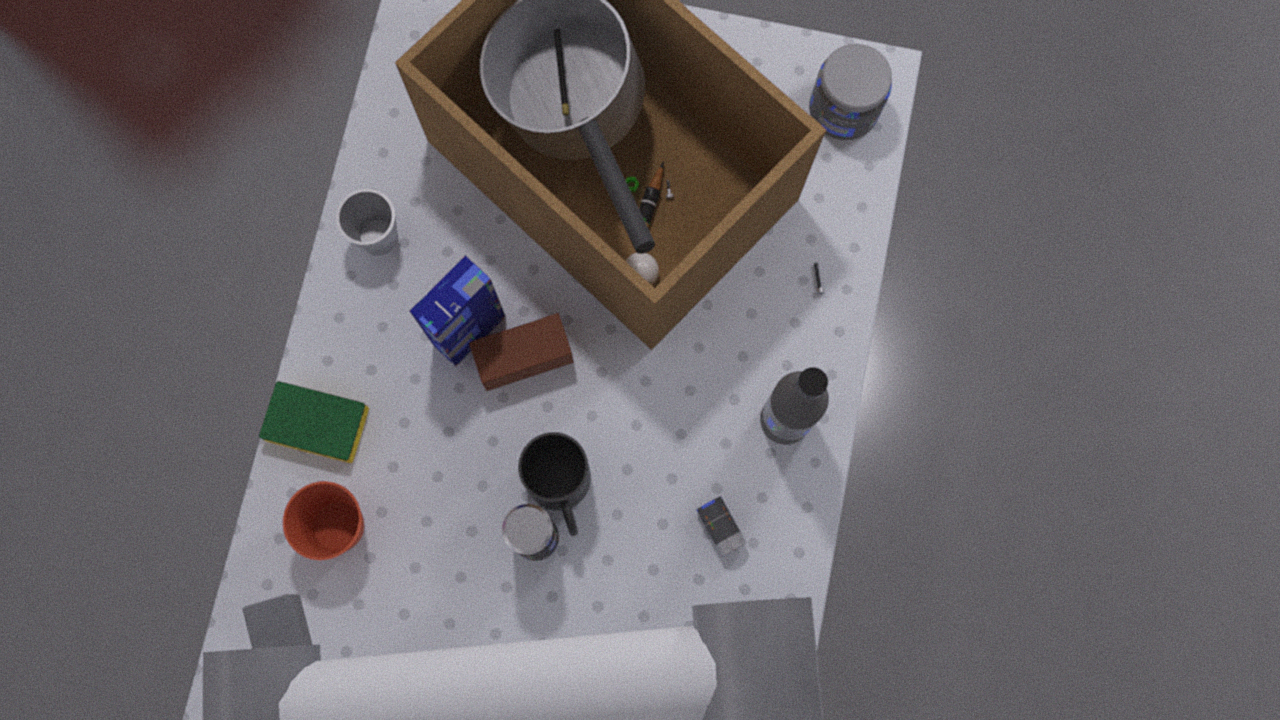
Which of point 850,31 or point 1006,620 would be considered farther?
point 850,31

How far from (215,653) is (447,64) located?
789 millimetres

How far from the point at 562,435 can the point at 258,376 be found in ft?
3.44

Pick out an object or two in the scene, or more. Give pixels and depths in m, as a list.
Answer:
- box (459, 310): 1.327 m
- bottle (795, 406): 1.301 m

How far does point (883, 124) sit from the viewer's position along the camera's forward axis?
1.55m

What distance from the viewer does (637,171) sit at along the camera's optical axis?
1532 millimetres

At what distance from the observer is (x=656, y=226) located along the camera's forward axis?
1518mm

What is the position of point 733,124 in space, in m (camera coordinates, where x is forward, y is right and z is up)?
(1.467, 0.109, 0.275)

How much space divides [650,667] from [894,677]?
1.46 meters

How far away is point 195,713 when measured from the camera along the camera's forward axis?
4.587 feet

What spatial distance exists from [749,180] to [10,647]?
151.2cm

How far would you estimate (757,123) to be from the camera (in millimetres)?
1410

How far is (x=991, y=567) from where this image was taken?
2.17 meters

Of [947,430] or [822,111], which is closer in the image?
[822,111]

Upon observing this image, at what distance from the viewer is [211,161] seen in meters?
2.31

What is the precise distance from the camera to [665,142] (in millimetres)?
1540

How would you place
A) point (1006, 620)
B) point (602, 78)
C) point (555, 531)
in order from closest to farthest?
point (555, 531)
point (602, 78)
point (1006, 620)

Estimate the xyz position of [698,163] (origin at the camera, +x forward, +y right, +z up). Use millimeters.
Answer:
(1535, 71, 240)
